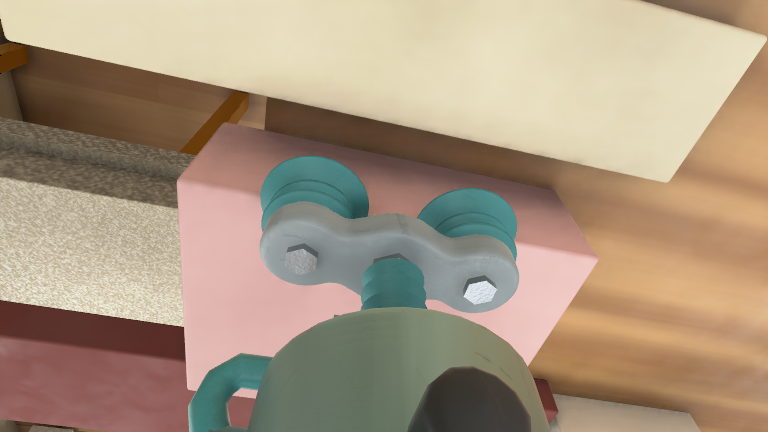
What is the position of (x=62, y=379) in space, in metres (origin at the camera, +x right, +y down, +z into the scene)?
(-0.216, 0.110, 0.287)

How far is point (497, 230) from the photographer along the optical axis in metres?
0.119

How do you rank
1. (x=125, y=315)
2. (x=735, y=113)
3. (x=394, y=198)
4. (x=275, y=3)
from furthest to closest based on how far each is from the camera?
1. (x=125, y=315)
2. (x=735, y=113)
3. (x=394, y=198)
4. (x=275, y=3)

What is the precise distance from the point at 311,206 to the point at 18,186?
2.011 ft

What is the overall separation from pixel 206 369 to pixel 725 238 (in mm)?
309

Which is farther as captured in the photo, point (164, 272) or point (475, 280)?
point (164, 272)

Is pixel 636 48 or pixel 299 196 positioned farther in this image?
pixel 636 48

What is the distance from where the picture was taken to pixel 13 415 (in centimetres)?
31.2

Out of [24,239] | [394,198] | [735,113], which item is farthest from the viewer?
[24,239]

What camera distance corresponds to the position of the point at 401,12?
166 millimetres

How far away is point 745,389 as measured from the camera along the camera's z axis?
0.341m

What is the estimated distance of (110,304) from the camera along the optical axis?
653mm

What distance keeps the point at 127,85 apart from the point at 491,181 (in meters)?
1.037

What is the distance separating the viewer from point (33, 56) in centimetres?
94.9

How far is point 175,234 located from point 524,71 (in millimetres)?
532

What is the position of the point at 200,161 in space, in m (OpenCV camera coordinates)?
(-0.077, -0.023, 0.178)

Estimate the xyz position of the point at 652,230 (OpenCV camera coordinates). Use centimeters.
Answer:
(15.8, 0.9, 25.2)

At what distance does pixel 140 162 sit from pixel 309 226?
1.937ft

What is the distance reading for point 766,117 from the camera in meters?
0.213

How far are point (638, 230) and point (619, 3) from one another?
140 mm

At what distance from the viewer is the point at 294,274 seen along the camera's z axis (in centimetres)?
11.4

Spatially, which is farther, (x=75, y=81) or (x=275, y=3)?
(x=75, y=81)

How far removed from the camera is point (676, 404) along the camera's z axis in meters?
0.353
